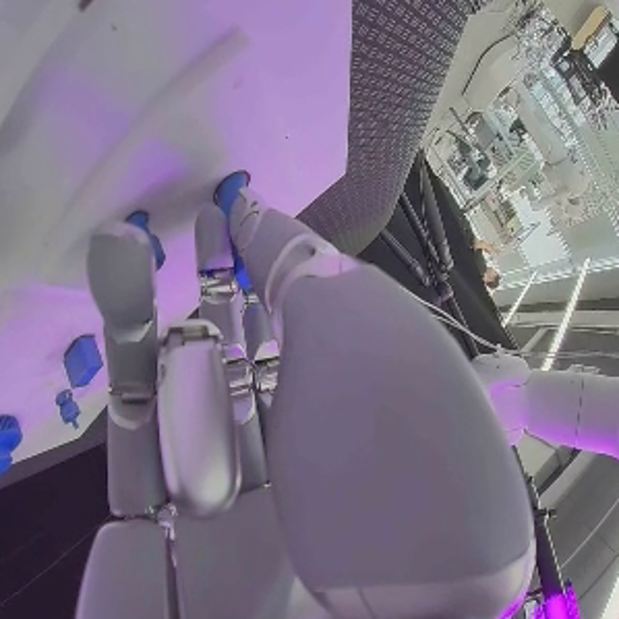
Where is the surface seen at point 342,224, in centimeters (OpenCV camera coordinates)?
(4.5, -9.3, 37.3)

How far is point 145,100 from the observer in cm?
7.1

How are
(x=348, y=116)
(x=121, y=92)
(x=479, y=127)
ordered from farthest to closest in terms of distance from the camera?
1. (x=479, y=127)
2. (x=348, y=116)
3. (x=121, y=92)

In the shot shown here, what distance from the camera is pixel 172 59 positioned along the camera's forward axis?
68 mm

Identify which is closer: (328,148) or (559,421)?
(328,148)

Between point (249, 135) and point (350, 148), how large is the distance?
0.377 ft

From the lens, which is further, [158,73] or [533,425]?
[533,425]

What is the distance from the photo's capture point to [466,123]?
260.1 cm

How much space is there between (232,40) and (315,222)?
21.4 centimetres

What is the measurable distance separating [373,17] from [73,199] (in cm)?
14.8

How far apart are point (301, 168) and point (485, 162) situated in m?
3.434

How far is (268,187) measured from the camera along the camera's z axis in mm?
173

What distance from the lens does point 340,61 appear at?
12.4 centimetres

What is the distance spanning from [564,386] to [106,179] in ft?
1.697

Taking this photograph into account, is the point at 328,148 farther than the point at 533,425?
No

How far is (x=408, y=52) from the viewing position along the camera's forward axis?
0.145 m

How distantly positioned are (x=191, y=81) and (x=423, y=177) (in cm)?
63.4

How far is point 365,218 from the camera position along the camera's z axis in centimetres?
42.8

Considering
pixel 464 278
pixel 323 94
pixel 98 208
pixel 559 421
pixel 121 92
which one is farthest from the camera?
pixel 464 278

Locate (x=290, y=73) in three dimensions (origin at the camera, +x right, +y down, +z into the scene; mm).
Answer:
(-9, -87, 111)

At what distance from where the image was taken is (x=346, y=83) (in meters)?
0.142

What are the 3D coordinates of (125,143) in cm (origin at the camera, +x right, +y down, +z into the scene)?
(-6.3, -4.5, 7.7)

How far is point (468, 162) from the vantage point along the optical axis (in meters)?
2.703
